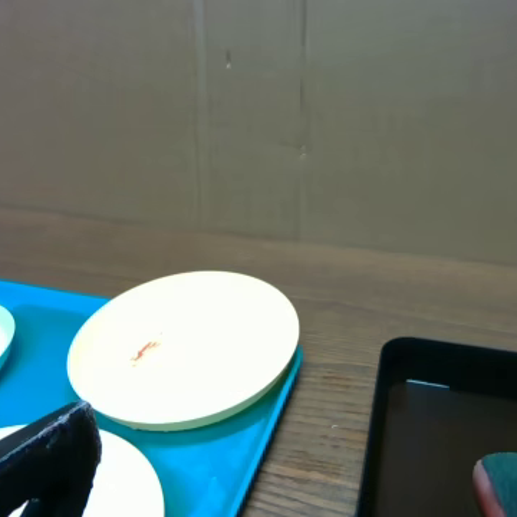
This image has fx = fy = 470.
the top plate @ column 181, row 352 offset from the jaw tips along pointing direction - 259 mm
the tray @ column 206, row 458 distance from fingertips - 252 mm
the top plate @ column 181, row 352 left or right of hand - left
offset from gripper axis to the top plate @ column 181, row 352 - left: 120 mm, down: 171 mm
